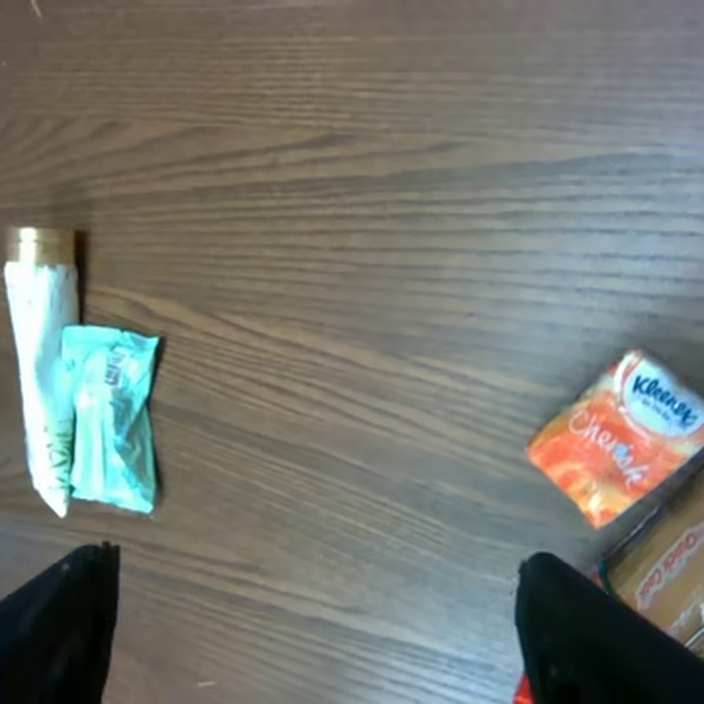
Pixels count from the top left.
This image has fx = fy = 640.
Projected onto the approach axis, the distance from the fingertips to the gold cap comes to 362 mm.
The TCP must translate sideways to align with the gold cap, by 199 mm left.
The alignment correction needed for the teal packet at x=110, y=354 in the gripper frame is 147 mm left and 116 mm down.
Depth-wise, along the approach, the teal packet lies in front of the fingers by 327 mm.
